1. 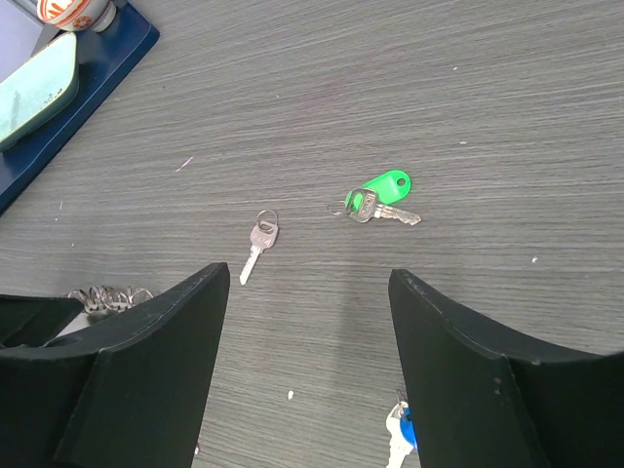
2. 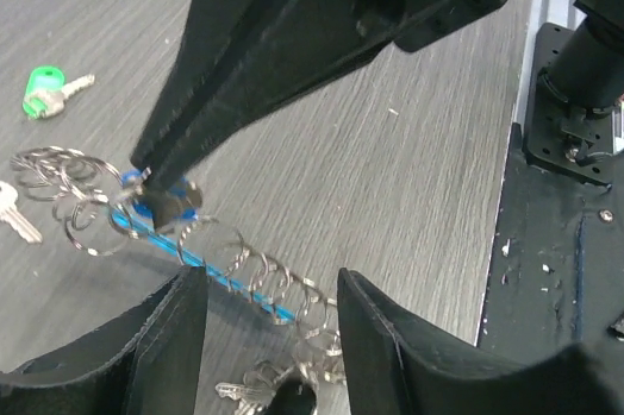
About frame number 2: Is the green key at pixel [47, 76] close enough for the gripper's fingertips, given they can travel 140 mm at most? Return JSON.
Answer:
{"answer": false}
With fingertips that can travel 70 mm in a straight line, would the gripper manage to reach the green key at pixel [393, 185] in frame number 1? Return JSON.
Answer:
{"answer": false}
